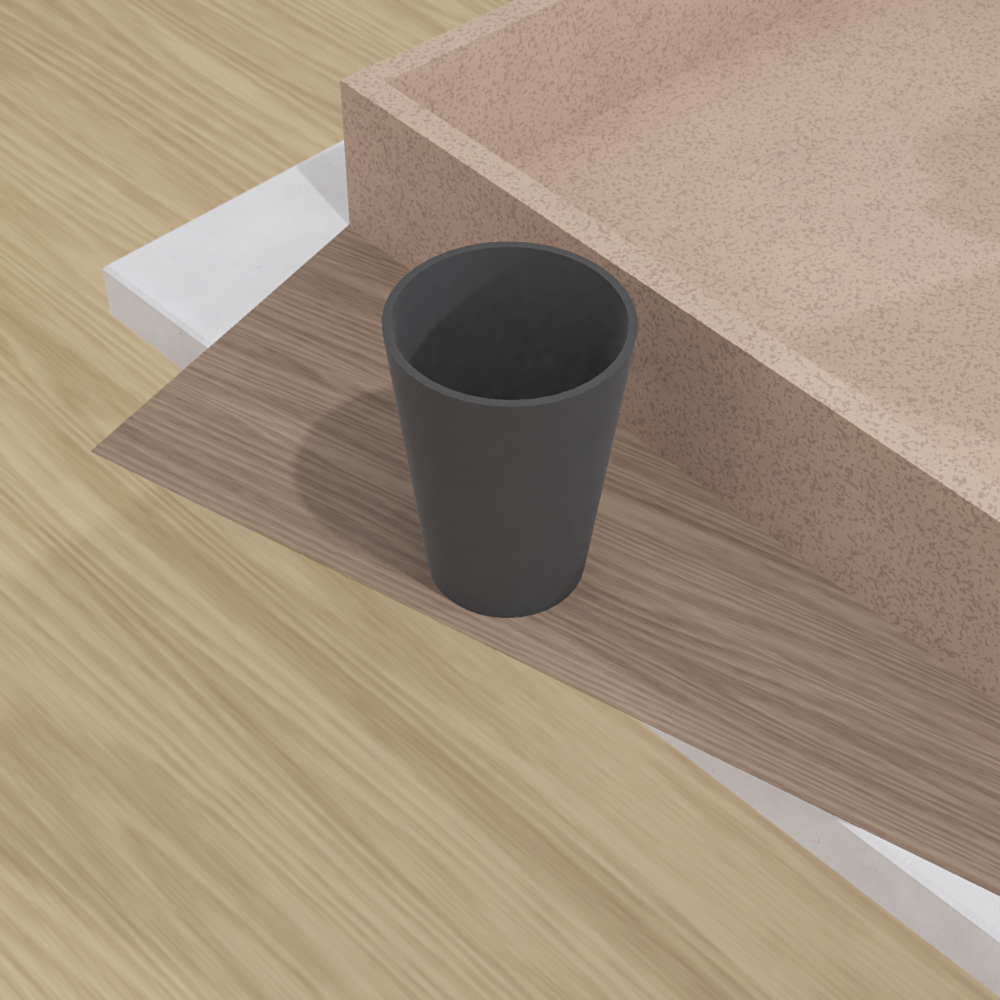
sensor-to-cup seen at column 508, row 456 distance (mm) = 562
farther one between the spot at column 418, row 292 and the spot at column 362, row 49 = spot at column 362, row 49
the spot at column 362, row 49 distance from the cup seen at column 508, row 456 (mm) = 1654
